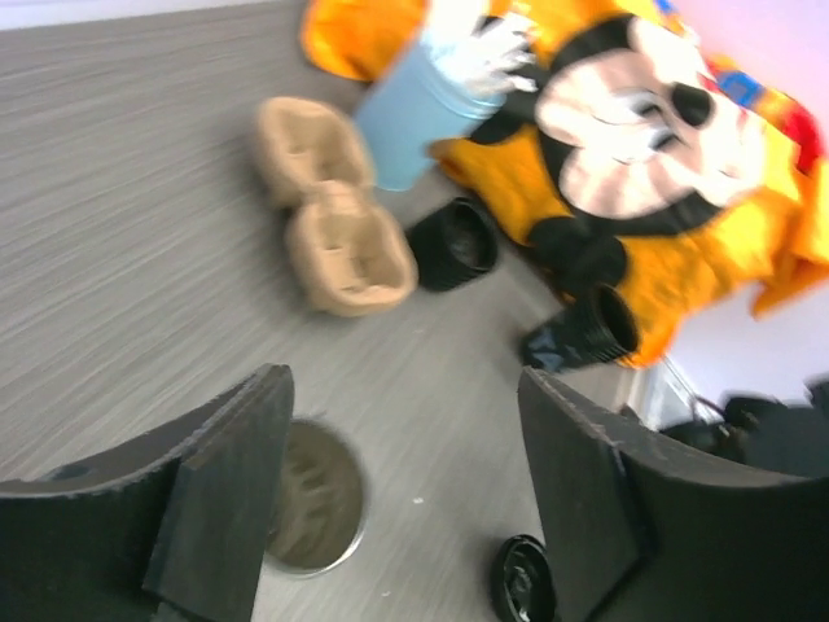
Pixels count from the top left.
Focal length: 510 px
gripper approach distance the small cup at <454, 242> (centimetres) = 32.5
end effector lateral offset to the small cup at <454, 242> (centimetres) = right: 4.7
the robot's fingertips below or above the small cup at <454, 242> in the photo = below
